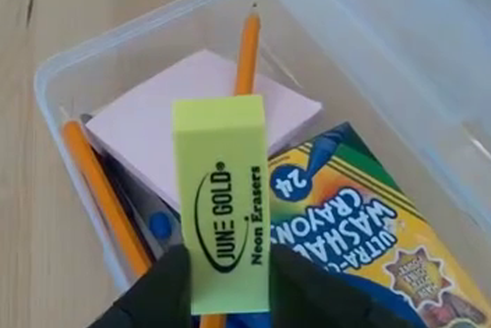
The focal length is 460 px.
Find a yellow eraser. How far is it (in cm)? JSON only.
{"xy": [218, 123], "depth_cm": 9.7}
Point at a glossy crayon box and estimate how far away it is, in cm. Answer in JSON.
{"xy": [349, 219], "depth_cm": 16.6}
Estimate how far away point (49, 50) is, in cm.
25.3
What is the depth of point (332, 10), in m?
0.249
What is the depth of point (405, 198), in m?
0.168
